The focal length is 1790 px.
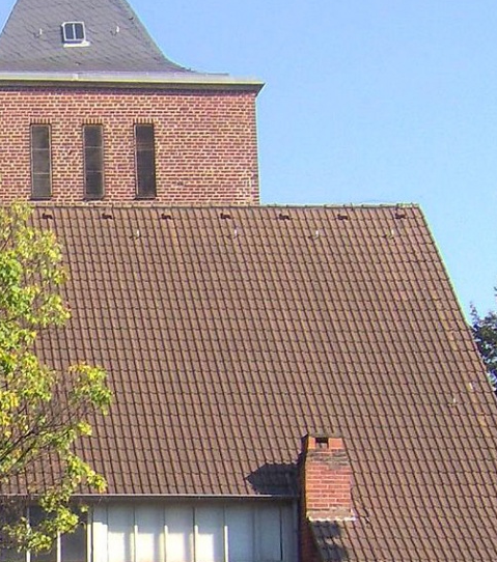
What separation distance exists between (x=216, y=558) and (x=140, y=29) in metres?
20.1

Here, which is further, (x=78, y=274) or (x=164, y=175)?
(x=164, y=175)

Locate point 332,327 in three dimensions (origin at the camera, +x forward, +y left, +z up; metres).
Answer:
(33.77, -1.58, -0.87)

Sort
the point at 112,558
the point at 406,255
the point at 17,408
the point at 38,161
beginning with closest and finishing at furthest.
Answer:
the point at 17,408 → the point at 112,558 → the point at 406,255 → the point at 38,161

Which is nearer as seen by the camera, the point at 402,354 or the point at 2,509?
the point at 2,509

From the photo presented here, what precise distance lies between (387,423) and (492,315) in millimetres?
14323

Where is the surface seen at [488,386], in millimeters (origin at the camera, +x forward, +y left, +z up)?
(32741, -4351, -1915)

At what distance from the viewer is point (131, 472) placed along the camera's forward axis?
29940mm

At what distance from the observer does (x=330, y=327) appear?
33.8 meters

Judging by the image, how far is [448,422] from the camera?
32.0 meters

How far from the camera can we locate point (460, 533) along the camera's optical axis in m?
29.7

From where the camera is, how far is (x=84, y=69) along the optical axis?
146 ft

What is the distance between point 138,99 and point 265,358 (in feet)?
42.5

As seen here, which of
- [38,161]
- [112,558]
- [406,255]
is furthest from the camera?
[38,161]

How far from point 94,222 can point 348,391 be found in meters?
6.58

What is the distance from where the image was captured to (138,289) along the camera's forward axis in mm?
33993

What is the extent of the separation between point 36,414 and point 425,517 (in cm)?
828

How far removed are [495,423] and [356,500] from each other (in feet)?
11.1

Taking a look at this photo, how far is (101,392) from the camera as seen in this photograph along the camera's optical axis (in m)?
24.2

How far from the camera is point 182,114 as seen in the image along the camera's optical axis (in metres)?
44.0

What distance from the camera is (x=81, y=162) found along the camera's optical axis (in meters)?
43.0

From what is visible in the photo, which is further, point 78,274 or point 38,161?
point 38,161

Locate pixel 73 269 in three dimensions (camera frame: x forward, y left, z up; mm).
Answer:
(34115, 3339, 229)
